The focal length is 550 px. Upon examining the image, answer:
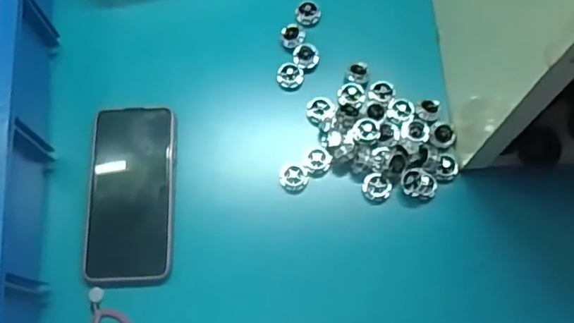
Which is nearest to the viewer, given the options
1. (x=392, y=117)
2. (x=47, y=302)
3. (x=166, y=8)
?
(x=47, y=302)

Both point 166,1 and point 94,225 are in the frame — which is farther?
point 166,1

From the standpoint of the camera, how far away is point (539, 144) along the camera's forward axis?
0.529 metres

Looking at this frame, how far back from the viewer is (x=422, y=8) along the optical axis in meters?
0.618

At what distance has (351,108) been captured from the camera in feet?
1.825

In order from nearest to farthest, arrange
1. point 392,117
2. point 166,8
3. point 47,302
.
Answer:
point 47,302, point 392,117, point 166,8

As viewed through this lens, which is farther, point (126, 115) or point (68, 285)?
point (126, 115)

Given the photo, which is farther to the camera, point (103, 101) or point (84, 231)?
point (103, 101)

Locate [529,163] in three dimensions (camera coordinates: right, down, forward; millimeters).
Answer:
(234, 2, 536)

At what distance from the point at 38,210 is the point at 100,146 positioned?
0.084m

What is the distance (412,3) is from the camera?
625 millimetres

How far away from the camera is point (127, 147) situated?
0.549m

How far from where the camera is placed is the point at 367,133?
53.3 cm

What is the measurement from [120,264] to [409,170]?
28.0 cm

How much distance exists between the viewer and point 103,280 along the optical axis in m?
0.505

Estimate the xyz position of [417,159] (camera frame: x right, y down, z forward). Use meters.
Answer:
(0.124, -0.002, 0.530)

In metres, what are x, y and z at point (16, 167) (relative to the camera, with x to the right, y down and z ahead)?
(-0.259, 0.006, 0.532)

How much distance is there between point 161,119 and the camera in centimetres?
55.9

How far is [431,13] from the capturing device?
613 mm

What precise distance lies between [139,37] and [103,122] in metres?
0.133

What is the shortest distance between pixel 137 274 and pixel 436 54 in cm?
38.0

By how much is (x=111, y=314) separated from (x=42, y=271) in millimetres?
79

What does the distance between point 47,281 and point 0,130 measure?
0.151 m
